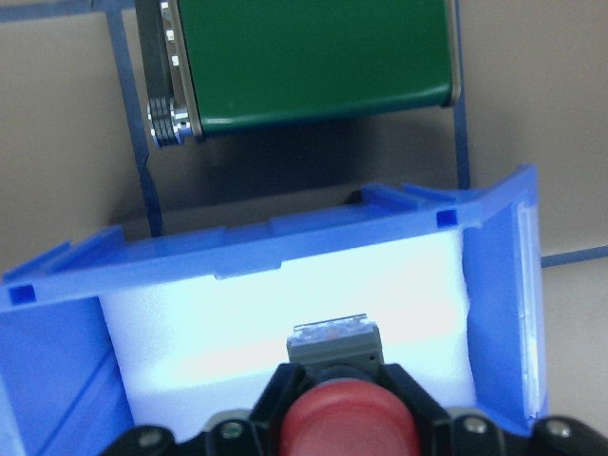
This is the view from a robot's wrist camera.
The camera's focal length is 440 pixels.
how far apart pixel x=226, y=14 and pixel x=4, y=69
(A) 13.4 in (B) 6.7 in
(B)
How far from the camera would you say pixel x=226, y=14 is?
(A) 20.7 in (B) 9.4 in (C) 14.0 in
(B)
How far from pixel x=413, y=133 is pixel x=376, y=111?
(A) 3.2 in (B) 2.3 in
(A)
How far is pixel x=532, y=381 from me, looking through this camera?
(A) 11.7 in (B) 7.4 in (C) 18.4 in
(A)
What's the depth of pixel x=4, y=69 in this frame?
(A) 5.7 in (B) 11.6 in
(B)
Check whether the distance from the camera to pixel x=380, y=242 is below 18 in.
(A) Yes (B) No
(A)
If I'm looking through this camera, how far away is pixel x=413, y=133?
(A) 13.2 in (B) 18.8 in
(A)
